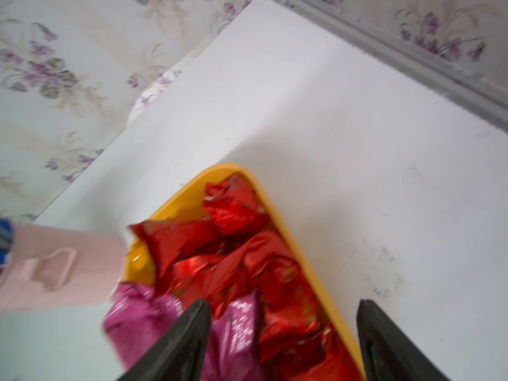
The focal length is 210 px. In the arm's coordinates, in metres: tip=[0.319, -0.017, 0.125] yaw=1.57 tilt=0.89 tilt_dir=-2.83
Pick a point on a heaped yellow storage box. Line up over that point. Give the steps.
Heaped yellow storage box: at (183, 207)
Going straight down, the gripper lands at: (315, 297)
Error right in the image ≈ -0.126 m
Error up in the image ≈ 0.074 m
Image right, in the arm's axes = (cos(yaw), sin(yaw)) = (cos(1.57), sin(1.57)) = (0.001, 1.000)
Image up, in the arm's axes = (-sin(yaw), cos(yaw)) = (-1.000, 0.001)
Move = error right × image right + error up × image up = -0.126 × (0.001, 1.000) + 0.074 × (-1.000, 0.001) = (-0.074, -0.126) m
Target = tip + move = (0.319, -0.017) + (-0.074, -0.126) = (0.245, -0.143) m
Distance to move = √((-0.074)² + (-0.126)²) = 0.146 m
Lined up before moving (within 0.02 m)? 0.146 ≥ 0.02, so no
